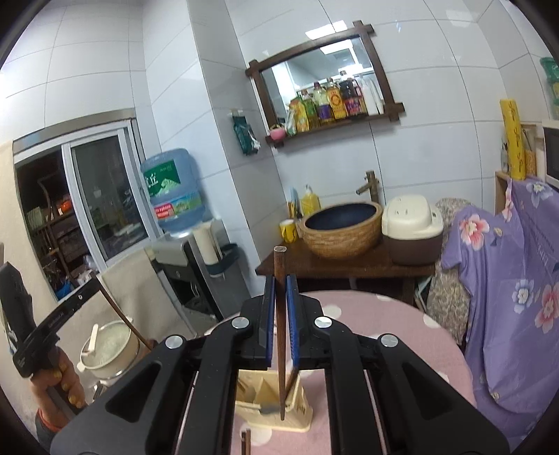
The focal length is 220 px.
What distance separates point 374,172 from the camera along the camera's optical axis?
3.356 feet

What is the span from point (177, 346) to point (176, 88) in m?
1.247

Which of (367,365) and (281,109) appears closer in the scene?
(367,365)

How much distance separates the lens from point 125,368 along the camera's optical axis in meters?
0.475

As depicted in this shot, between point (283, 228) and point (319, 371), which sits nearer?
point (319, 371)

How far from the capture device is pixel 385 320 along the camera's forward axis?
0.491 m

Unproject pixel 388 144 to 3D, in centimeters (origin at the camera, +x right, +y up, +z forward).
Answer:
(54.6, 40.9, 93.1)

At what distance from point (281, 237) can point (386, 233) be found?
2.212 ft

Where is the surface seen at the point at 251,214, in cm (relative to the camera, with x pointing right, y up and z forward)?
(-14.0, 5.5, 104.6)

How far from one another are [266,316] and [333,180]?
1143 millimetres

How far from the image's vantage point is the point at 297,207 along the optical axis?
4.118 feet

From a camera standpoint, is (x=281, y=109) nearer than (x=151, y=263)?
No

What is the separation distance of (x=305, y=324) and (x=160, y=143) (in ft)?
4.527

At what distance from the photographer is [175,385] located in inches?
1.80

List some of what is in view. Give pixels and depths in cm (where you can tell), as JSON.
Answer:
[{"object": "cream utensil basket", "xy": [276, 403]}, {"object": "pink dotted table", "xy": [402, 325], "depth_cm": 44.9}]

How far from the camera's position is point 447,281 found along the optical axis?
0.586m

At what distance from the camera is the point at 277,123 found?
3.735 ft

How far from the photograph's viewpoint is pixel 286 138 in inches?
42.88
